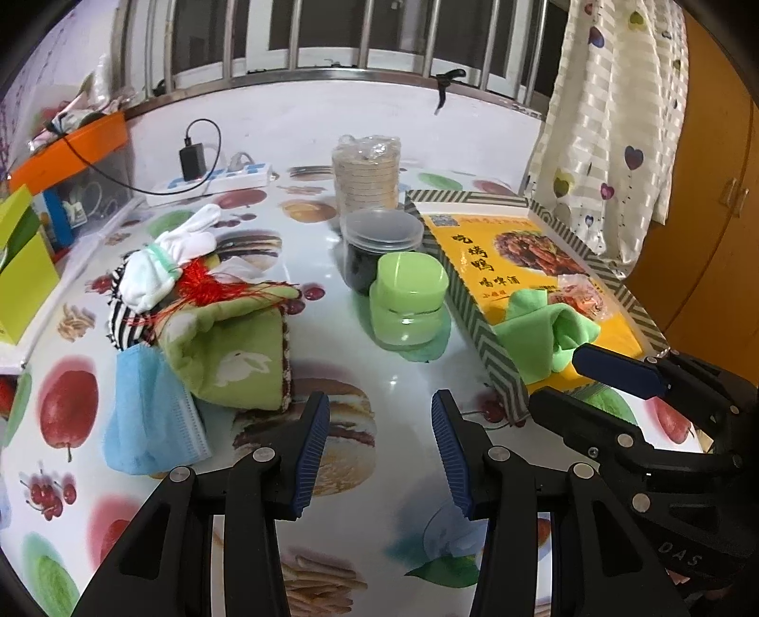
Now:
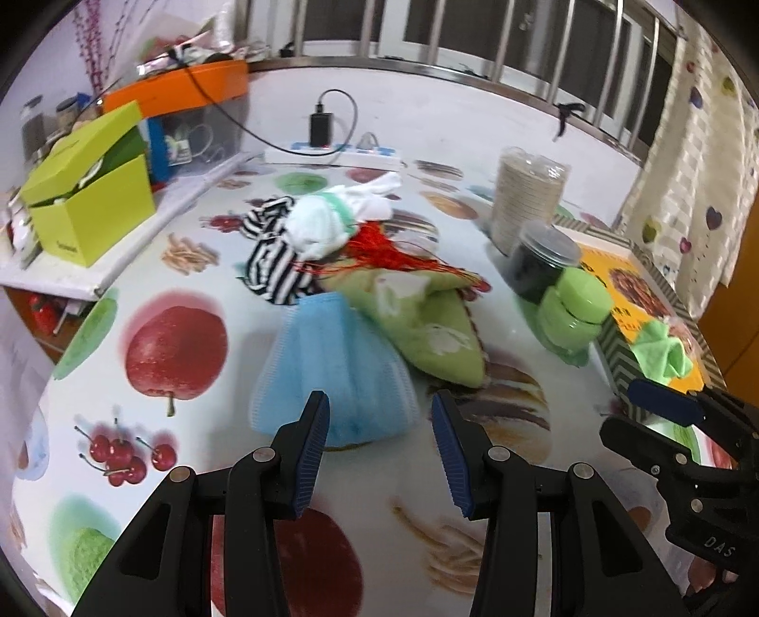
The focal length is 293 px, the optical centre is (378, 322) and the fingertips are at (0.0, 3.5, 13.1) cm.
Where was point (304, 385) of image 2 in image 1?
[118, 428]
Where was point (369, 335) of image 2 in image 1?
[169, 376]
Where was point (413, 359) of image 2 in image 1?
[197, 394]
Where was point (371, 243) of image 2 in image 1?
[194, 280]
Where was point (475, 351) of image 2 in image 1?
[272, 373]
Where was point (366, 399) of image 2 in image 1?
[156, 436]
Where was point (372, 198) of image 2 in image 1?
[189, 237]
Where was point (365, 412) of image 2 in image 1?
[157, 447]
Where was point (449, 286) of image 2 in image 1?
[240, 312]
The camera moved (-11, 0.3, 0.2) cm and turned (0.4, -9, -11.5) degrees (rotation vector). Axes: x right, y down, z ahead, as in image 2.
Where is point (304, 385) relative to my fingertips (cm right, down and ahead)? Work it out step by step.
In image 1: (118, 428)
Lens distortion: too large to triangulate
Depth by eye ≈ 13.6 cm
Right of the camera ≈ -3.6 cm
Down from the camera ≈ 3.0 cm
Offset = (right, down, depth) - fingertips = (-3.6, 3.0, 13.6) - (0.0, 3.5, 13.1) = (-3.6, -0.5, 0.5) cm
Between the fingers? maybe
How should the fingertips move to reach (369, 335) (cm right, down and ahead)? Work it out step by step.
In image 1: (169, 376)
Lens distortion: too large to triangulate
Depth by eye ≈ 16.4 cm
Right of the camera = (x - centre x) * depth / focal length = (369 - 378) * 16.4 / 293 = -0.5 cm
Down from the camera = (y - centre y) * depth / focal length = (335 - 322) * 16.4 / 293 = 0.7 cm
Offset = (right, down, depth) - fingertips = (-0.5, 0.7, 16.4) - (0.0, 3.5, 13.1) = (-0.5, -2.8, 3.3) cm
Between the fingers? no
